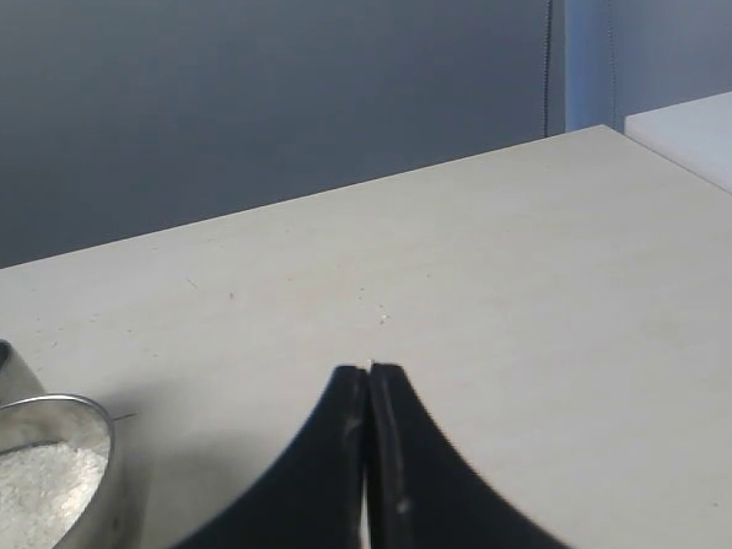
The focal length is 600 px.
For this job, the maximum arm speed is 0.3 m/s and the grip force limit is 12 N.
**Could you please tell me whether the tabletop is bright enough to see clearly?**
Yes, the tabletop is evenly lit and bright enough to see clearly.

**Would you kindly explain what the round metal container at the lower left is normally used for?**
It is a bowl, normally used for holding or mixing food or ingredients.

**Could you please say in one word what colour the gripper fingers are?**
Black

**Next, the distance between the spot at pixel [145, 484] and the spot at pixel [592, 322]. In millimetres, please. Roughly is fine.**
311 millimetres

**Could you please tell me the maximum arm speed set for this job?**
The maximum arm speed is 0.3 m/s.

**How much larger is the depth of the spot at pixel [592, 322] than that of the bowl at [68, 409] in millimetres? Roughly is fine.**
67 millimetres

